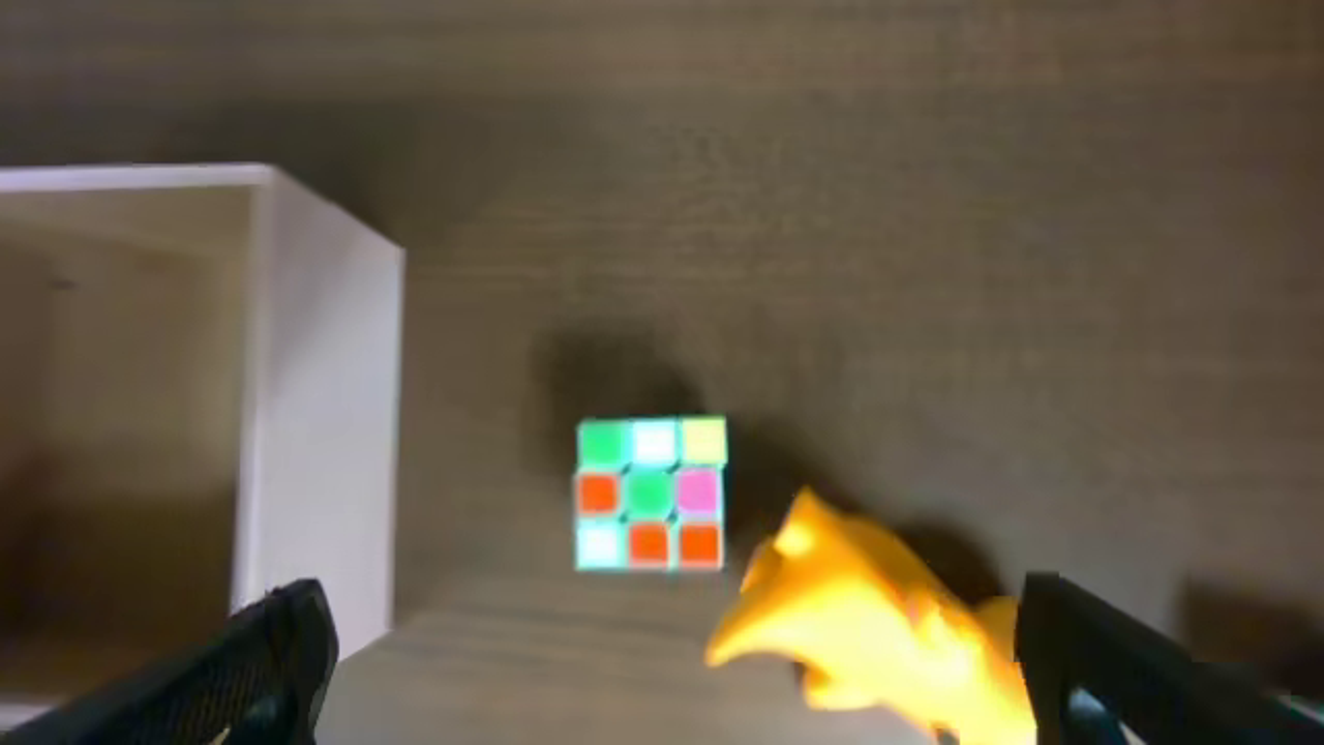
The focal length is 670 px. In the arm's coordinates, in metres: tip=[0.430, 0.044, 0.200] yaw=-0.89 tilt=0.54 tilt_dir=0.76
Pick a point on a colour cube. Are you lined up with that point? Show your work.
Colour cube: pixel (650, 458)
Going straight down, the gripper lands at: (679, 511)
Offset right in the picture ≈ -0.011 m
Offset up in the picture ≈ 0.019 m
Picture right, in the arm's axes = (cos(yaw), sin(yaw)) = (cos(-0.89), sin(-0.89)) = (0.629, -0.777)
Picture up, in the arm's axes = (-sin(yaw), cos(yaw)) = (0.777, 0.629)
Move = offset right × picture right + offset up × picture up = -0.011 × (0.629, -0.777) + 0.019 × (0.777, 0.629) = (0.008, 0.020) m
Goal = tip + move = (0.430, 0.044) + (0.008, 0.020) = (0.438, 0.064) m
Length of the move = √(0.008² + 0.020²) = 0.022 m
Lined up (within 0.02 m)? 0.022 ≥ 0.02, so no
